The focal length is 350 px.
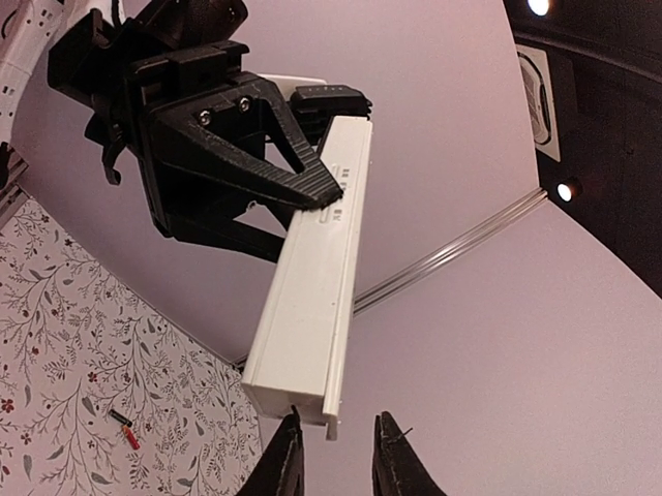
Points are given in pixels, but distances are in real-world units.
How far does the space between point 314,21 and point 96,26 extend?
1.247ft

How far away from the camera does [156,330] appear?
0.645 m

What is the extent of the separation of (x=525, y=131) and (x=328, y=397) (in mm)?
833

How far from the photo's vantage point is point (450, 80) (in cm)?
59.6

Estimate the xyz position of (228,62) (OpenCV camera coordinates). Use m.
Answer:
(-0.051, -0.089, 0.151)

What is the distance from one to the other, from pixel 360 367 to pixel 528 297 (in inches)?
16.20

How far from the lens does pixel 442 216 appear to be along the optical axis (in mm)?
799

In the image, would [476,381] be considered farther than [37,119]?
Yes

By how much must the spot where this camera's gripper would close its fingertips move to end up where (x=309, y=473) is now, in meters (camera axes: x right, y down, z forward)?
(-0.050, 0.435, 0.551)

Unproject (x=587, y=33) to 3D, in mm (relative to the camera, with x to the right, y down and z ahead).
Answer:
(1597, -1331, 1530)

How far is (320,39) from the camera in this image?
50.3 cm

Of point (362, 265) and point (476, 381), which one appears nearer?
point (476, 381)

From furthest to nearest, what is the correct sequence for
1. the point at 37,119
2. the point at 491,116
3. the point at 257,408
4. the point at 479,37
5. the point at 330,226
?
the point at 491,116, the point at 479,37, the point at 37,119, the point at 330,226, the point at 257,408

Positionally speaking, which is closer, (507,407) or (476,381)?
(507,407)

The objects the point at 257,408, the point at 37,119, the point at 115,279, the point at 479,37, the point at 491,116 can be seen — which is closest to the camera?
the point at 257,408

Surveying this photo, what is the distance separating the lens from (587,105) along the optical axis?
189.6cm

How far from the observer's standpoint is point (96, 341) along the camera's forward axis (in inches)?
18.74

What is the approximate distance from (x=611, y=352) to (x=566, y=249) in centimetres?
27.8

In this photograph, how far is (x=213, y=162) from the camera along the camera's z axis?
0.407 feet

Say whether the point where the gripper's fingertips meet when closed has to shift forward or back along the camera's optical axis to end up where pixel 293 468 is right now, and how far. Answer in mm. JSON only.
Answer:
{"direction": "back", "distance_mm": 21}

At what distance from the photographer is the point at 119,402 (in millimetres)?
451

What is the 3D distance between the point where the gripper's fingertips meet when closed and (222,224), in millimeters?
101

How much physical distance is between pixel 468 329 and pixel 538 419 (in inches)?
10.04

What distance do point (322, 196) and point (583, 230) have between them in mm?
855

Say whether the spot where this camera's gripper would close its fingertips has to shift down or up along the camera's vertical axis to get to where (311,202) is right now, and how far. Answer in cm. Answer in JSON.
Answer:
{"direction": "up", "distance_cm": 6.7}

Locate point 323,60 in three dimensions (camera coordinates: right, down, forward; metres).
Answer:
(-0.015, -0.305, 0.527)

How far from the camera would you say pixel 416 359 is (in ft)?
2.394
